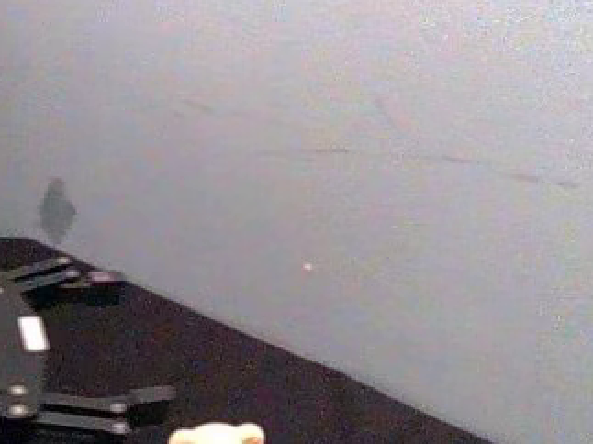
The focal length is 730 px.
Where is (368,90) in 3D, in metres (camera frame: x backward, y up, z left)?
(-0.506, 0.088, -0.046)

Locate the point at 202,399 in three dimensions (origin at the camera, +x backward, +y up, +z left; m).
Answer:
(-0.511, -0.127, 0.067)

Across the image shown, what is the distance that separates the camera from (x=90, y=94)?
68.5cm

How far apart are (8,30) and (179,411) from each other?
0.481 m

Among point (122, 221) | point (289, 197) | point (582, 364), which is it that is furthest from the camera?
point (122, 221)

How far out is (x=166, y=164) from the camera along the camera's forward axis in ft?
2.101

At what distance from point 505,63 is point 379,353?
0.722 feet

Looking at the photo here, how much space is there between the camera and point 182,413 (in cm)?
49.1

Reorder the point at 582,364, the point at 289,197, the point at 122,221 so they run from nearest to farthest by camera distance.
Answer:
the point at 582,364
the point at 289,197
the point at 122,221

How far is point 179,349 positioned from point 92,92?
10.69 inches

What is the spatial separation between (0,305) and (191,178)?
324 millimetres

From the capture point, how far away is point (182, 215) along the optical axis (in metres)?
0.643

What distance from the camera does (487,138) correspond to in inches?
18.28

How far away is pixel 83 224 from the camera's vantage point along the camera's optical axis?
29.02 inches

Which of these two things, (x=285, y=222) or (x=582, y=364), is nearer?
(x=582, y=364)

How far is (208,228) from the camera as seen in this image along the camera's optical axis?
2.055 ft

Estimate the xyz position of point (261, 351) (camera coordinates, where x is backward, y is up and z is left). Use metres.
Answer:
(-0.583, -0.105, 0.029)

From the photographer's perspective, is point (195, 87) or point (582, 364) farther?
point (195, 87)

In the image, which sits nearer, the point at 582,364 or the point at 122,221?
the point at 582,364

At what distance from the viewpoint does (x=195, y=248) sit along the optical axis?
2.106 ft

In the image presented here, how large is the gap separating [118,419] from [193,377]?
0.827 ft

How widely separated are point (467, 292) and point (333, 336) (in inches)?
4.67

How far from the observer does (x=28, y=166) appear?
0.779 metres
